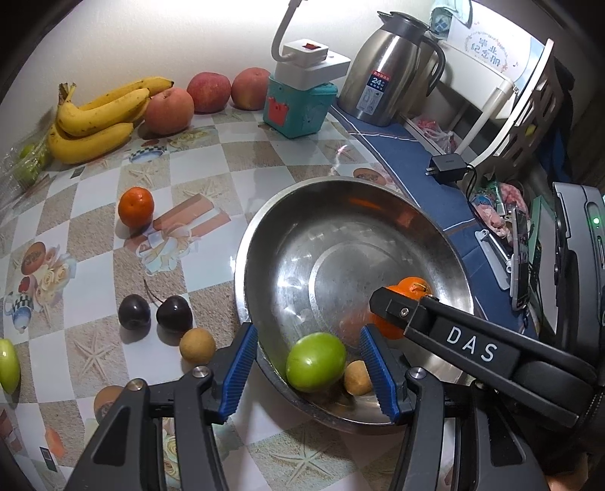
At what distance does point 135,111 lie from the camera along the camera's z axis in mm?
205

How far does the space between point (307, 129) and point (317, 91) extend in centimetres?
6.9

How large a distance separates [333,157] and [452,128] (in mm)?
704

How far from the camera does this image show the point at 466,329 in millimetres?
66

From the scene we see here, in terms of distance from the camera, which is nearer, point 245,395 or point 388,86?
point 245,395

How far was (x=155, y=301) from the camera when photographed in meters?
0.154

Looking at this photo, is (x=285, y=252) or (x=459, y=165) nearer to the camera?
(x=285, y=252)

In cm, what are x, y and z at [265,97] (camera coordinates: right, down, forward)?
(-6.6, -27.2, 29.9)

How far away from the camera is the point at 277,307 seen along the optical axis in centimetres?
17.8

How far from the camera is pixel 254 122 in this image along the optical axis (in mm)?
299

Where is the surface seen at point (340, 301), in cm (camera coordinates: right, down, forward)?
(2.9, 3.1, 19.7)

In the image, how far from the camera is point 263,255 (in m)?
0.177

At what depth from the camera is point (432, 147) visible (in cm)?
46.0

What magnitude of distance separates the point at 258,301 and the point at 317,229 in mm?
100

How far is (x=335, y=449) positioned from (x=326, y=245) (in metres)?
0.181

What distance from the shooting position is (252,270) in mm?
160

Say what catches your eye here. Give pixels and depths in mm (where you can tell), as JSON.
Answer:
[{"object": "steel bowl", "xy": [446, 242], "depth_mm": 229}, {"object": "mandarin", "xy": [136, 207], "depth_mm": 156}, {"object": "green fruit", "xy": [8, 365]}, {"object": "teal box", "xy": [299, 108], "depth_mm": 250}, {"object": "small brown longan", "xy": [357, 378], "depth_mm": 147}]

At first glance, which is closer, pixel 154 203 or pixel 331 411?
pixel 331 411
